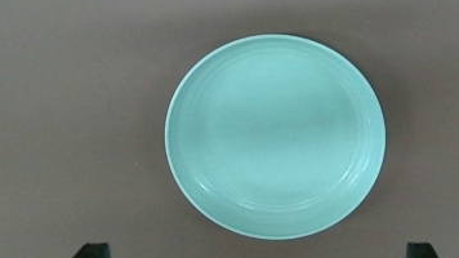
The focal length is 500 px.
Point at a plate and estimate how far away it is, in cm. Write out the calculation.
Location: (275, 129)
Opposite edges: (165, 137), (384, 137)
Span in pixels = 384 − 165 = 219 px
Actual span ≈ 19.7 cm
Depth = focal length × actual span / span in pixels = 500 × 19.7 / 219 = 45.0 cm
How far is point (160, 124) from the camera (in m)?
0.473
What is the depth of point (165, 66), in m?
0.458
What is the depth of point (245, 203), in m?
0.484
